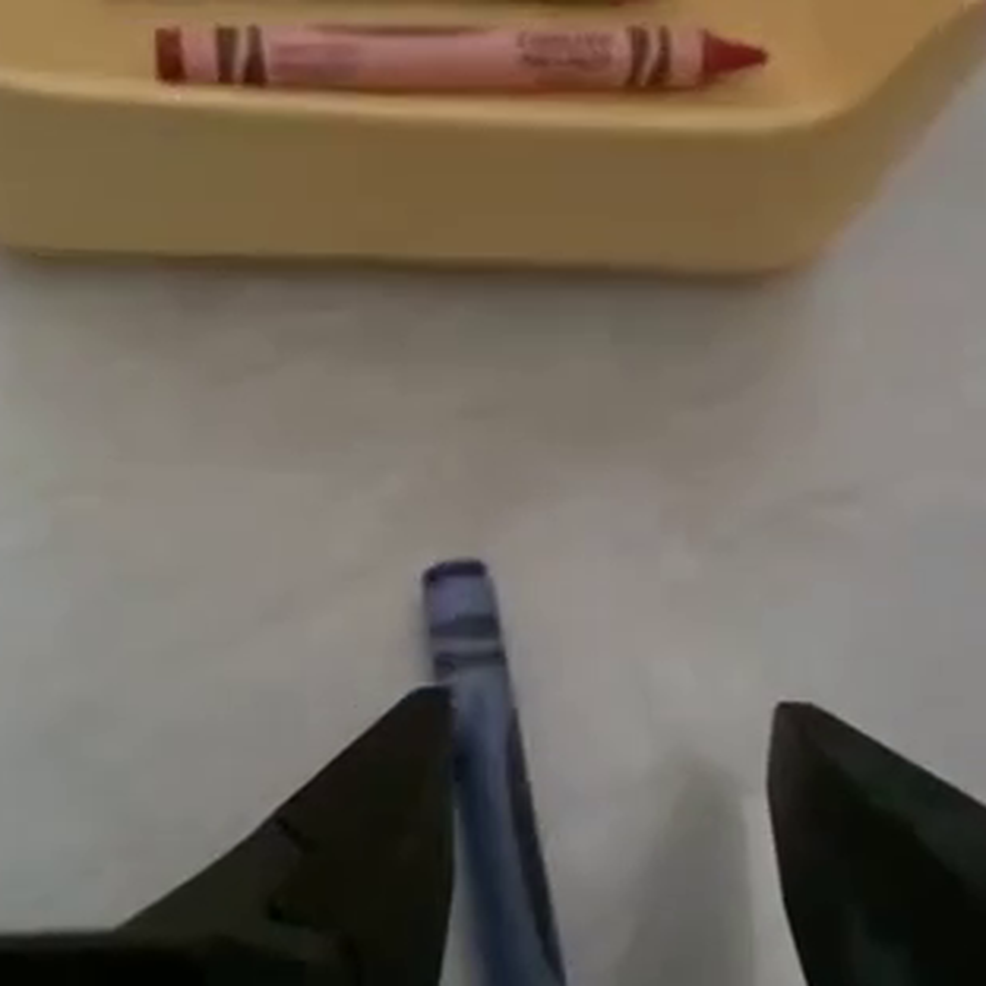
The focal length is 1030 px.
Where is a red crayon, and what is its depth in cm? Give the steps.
Location: (336, 58)
Opposite edges: (159, 58), (766, 58)
Span in pixels = 766 − 159 = 607 px
Actual span ≈ 9.1 cm
Distance from the camera = focal length × actual span ÷ span in pixels = 1030 × 9.1 ÷ 607 = 15.4 cm
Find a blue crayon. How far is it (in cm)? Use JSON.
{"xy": [462, 614], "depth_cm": 12.6}
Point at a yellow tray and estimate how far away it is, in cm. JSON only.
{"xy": [71, 156], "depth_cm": 12.2}
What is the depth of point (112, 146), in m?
0.12
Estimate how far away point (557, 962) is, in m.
0.11
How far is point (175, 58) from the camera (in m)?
0.14
